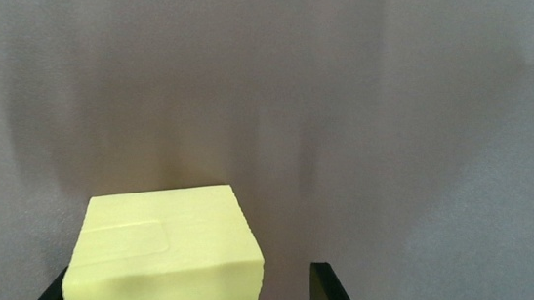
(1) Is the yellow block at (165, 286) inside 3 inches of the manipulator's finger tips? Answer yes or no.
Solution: Yes.
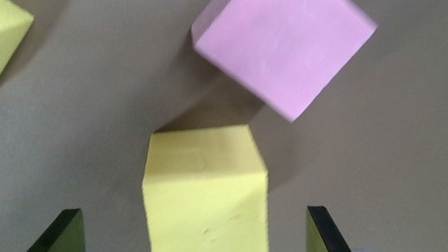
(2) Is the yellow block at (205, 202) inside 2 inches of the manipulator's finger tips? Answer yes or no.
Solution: Yes.
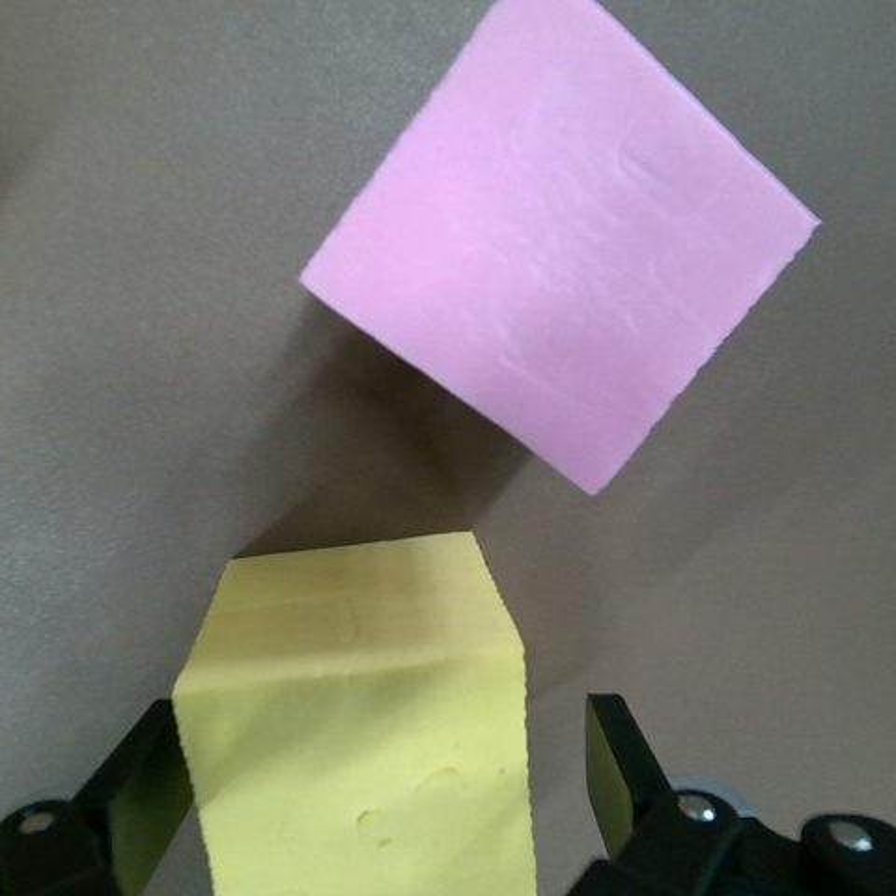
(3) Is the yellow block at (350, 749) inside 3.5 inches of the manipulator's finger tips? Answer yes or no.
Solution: Yes.
